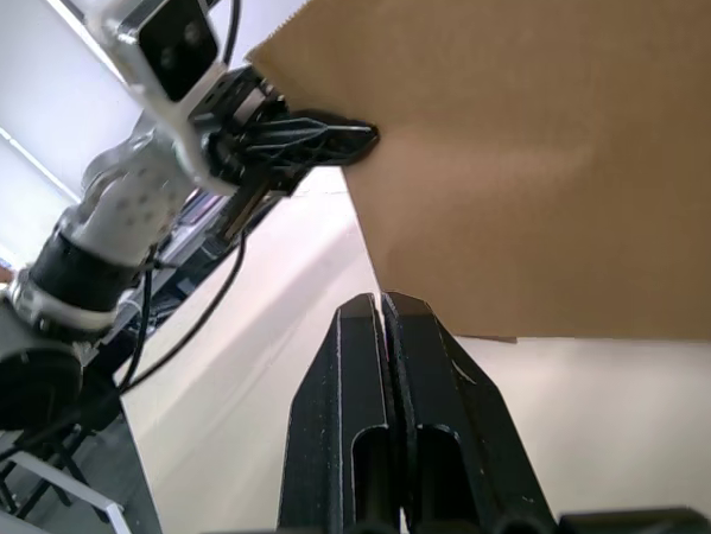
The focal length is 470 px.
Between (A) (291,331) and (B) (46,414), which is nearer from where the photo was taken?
(B) (46,414)

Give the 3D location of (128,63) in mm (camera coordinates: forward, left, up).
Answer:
(189, 93, 83)

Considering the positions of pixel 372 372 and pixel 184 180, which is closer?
pixel 372 372

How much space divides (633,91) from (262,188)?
15.7cm

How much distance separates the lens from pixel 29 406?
26.5cm

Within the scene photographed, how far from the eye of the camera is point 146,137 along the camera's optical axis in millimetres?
257

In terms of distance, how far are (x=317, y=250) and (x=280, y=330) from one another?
0.11m

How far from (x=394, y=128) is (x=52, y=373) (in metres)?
0.24

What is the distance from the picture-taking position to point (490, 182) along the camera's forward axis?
0.16 metres

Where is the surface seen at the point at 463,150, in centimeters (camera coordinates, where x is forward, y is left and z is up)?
(16.5, -3.7, 4.0)

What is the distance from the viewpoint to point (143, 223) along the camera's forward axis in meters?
0.27

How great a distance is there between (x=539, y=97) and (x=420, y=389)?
0.10 metres

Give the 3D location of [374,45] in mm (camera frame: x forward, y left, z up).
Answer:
(156, -6, 73)

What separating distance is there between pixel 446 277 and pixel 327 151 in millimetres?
74

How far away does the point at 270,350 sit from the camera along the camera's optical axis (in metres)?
0.42

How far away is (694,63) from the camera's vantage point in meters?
0.12

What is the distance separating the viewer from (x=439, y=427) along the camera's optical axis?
61 mm

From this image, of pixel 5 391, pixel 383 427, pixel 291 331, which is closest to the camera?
pixel 383 427

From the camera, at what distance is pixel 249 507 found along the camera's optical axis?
28.1 centimetres

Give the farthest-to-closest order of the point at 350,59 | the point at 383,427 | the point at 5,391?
the point at 5,391, the point at 350,59, the point at 383,427

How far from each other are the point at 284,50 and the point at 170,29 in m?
0.05

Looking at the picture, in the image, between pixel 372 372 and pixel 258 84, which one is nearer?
pixel 372 372

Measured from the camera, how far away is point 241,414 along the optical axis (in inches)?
14.45
